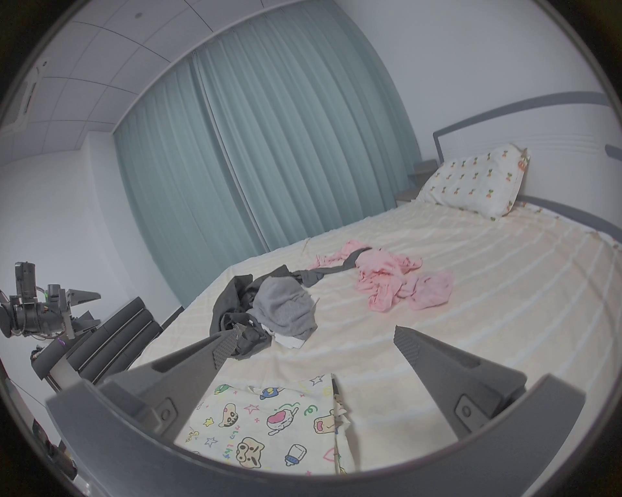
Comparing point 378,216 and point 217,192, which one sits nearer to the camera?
point 378,216

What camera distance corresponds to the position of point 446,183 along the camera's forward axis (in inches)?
30.06

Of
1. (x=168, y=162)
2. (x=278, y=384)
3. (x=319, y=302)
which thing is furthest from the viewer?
(x=168, y=162)

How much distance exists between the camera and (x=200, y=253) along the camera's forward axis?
1728 millimetres

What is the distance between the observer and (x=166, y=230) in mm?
1622

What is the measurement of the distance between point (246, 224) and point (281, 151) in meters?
0.756

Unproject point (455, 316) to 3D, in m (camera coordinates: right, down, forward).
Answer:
(0.289, 0.134, 0.256)

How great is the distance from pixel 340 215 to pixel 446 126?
43.87 inches

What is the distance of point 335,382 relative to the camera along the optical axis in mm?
248

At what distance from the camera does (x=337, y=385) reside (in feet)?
0.792

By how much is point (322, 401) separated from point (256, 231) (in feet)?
5.092

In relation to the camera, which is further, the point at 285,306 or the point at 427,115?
the point at 427,115

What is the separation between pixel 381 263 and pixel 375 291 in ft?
0.257

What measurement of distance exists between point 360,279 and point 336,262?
204 mm

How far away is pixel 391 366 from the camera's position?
0.237 m

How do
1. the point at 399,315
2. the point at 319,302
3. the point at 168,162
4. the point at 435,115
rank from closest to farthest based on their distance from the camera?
the point at 399,315
the point at 319,302
the point at 435,115
the point at 168,162

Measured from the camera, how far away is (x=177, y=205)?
1.529 meters

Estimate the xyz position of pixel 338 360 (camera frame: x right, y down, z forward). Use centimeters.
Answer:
(5.4, 22.0, 29.1)

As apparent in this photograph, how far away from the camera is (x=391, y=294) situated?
354mm

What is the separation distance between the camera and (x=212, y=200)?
59.33 inches

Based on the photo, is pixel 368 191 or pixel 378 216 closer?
pixel 378 216

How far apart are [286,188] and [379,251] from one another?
118.5 centimetres

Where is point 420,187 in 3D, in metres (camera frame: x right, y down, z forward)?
(1.016, -0.571, 1.324)
